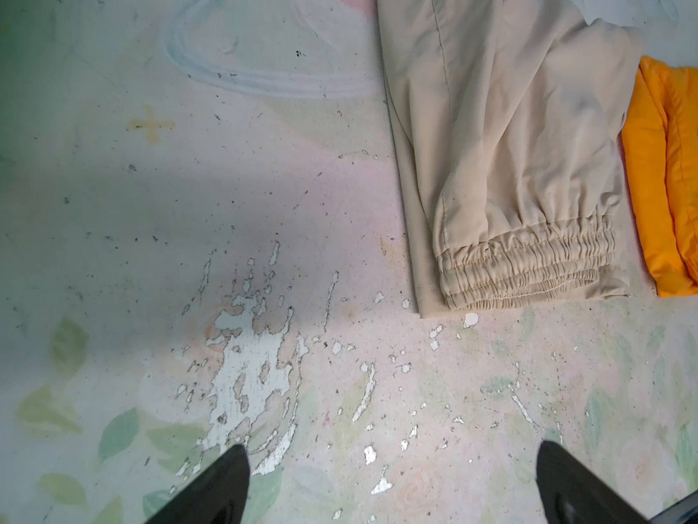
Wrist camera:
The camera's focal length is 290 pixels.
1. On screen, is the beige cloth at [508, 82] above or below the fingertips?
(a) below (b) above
(b) above
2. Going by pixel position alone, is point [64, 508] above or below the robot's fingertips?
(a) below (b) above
(a) below
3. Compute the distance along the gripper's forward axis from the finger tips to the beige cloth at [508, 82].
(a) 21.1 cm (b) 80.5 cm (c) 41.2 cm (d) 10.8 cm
(a) 21.1 cm
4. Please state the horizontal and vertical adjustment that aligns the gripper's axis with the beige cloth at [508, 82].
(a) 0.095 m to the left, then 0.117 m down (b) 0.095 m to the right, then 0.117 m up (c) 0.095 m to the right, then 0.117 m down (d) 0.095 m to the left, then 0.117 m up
(b) 0.095 m to the right, then 0.117 m up
